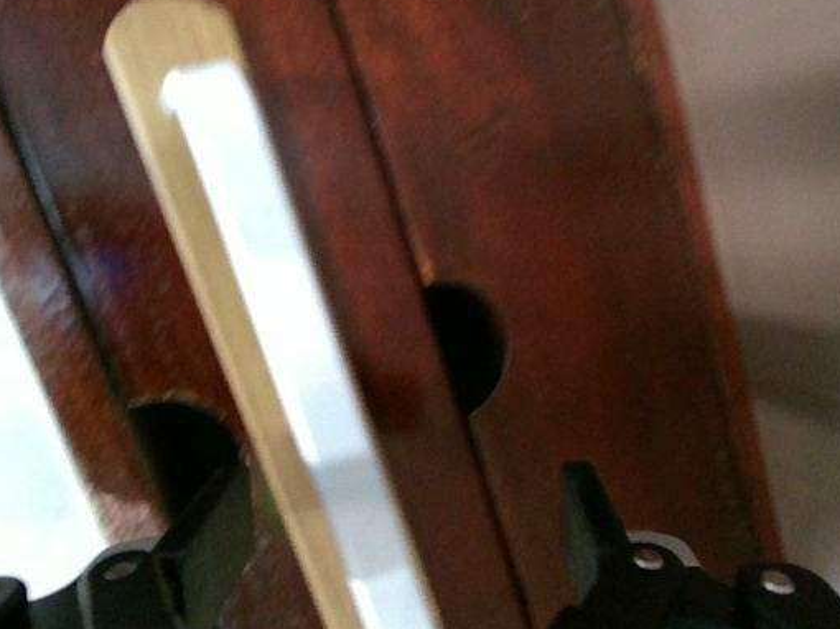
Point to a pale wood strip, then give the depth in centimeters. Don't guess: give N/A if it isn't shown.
<229, 321>, 15.7 centimetres
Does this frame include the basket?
no
